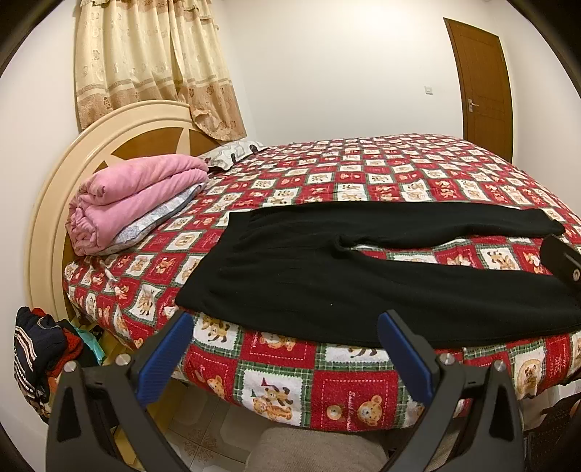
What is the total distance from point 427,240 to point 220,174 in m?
0.95

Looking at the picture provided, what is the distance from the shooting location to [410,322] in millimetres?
214

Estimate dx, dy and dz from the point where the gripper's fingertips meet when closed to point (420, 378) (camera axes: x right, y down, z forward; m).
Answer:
(0.051, 0.014, -0.070)

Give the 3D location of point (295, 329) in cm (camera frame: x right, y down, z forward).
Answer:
(1.2, 9.8, 25.1)

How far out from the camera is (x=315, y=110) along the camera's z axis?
1.91 m

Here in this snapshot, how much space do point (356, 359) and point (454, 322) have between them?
0.413ft

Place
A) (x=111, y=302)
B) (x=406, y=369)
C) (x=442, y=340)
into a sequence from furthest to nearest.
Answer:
(x=111, y=302) > (x=442, y=340) > (x=406, y=369)

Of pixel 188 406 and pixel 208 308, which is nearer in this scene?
pixel 208 308

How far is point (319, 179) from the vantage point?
2.116 feet

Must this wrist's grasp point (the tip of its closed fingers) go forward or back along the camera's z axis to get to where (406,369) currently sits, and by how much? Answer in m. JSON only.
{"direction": "back", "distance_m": 0.058}

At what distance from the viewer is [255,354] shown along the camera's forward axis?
0.24m

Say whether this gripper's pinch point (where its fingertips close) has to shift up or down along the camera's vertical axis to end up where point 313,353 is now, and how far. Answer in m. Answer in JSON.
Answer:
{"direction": "down", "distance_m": 0.085}

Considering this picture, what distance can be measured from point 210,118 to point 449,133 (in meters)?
2.34

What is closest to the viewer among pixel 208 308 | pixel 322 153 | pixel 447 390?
pixel 447 390

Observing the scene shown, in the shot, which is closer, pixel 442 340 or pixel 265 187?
pixel 442 340

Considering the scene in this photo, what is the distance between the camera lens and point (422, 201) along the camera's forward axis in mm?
408

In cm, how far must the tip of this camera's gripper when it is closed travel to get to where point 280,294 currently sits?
16.1

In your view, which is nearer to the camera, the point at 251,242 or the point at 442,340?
the point at 442,340

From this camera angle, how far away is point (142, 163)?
1.876 ft

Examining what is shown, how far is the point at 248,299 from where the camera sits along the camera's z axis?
293 millimetres

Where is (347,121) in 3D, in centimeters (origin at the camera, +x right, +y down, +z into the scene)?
(62.9, -125.9, 190.3)

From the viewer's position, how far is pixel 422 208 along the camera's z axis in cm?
38.9

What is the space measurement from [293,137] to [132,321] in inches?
87.80

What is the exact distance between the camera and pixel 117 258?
501mm

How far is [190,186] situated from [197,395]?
0.91 meters

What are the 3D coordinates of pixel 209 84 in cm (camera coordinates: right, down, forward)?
(-58.3, -125.9, 130.4)

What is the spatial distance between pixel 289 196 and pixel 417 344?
537 mm
